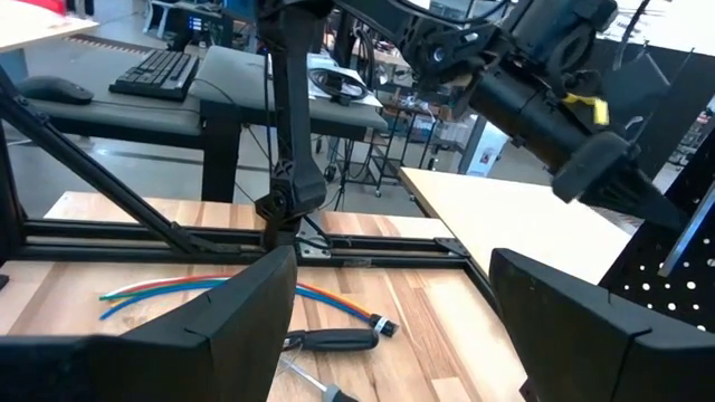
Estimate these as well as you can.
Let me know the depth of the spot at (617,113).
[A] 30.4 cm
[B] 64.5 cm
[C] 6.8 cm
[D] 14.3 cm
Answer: A
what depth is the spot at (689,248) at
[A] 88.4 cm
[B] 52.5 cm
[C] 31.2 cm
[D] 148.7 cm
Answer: C
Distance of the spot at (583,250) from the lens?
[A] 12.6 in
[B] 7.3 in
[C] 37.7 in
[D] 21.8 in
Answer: C
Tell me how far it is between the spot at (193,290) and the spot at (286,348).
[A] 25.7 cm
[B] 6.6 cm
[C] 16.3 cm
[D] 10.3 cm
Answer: C
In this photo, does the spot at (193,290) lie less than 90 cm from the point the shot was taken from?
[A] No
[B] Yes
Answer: B
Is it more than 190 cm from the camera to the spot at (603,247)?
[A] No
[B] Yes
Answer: A
